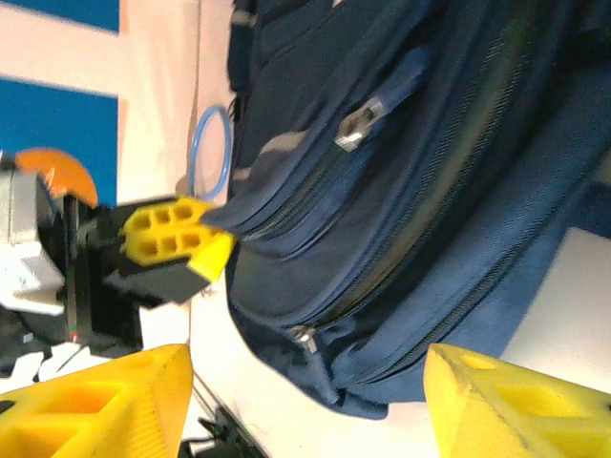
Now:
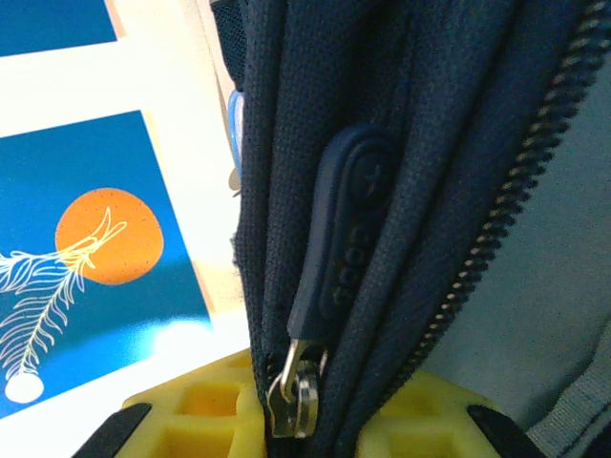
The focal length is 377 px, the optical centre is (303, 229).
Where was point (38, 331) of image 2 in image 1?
out of view
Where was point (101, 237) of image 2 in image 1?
hidden
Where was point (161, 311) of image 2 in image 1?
hidden
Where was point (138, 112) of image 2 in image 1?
[116, 96]
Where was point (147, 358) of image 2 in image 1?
hidden
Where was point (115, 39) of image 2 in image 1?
[117, 32]
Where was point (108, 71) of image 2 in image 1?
[100, 55]
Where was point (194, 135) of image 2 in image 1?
[158, 136]
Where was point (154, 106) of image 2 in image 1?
[131, 98]
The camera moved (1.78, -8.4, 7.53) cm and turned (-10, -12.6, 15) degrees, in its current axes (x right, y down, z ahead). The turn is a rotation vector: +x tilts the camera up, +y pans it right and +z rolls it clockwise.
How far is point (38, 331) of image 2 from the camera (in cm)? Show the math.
Match in image 1: out of view, so can't triangulate
Estimated depth ≈ 58.9 cm
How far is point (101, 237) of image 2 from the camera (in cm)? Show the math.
Match in image 1: hidden, so can't triangulate
Estimated depth ≈ 61.2 cm
